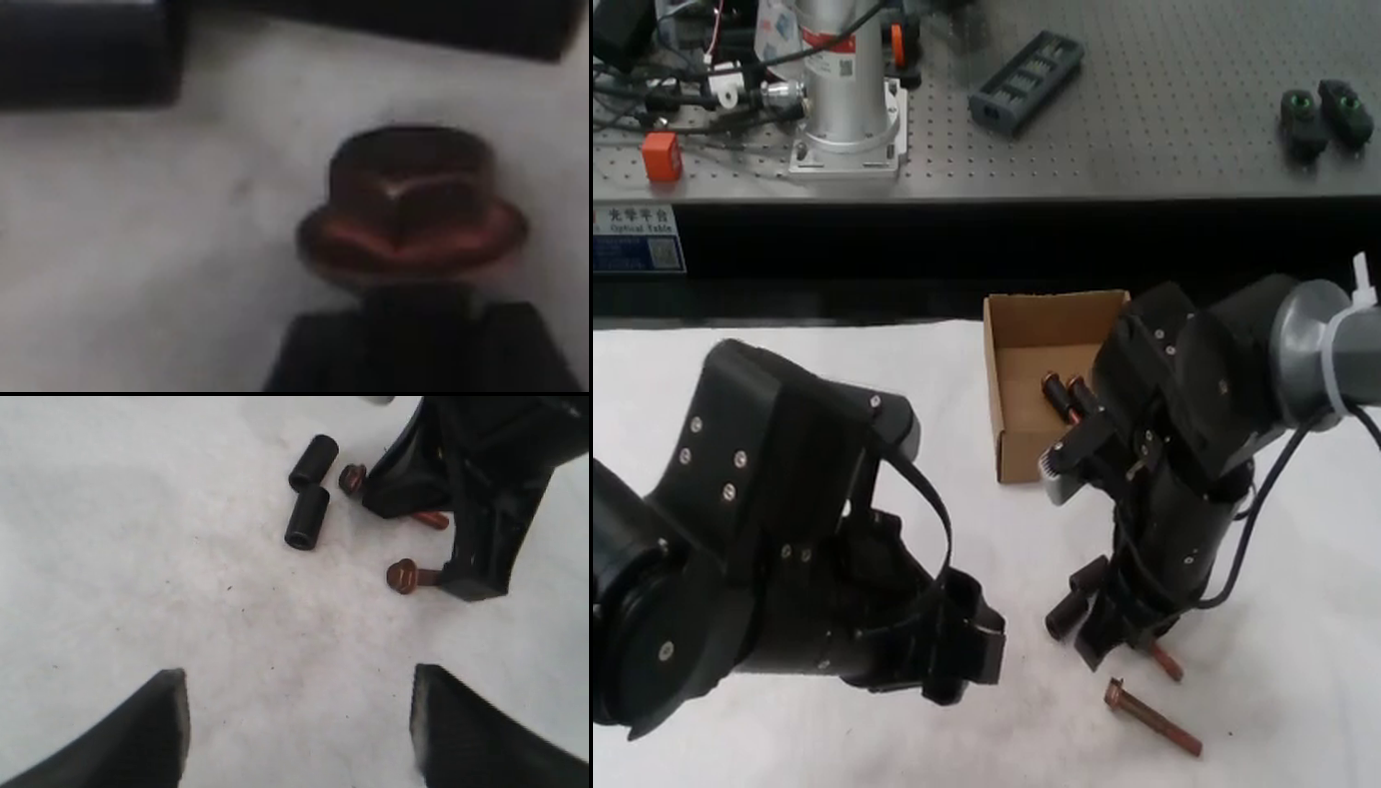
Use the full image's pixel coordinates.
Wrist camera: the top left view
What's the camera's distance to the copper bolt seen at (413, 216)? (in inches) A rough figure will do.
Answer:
4 inches
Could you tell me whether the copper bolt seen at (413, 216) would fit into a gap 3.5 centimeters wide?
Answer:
yes
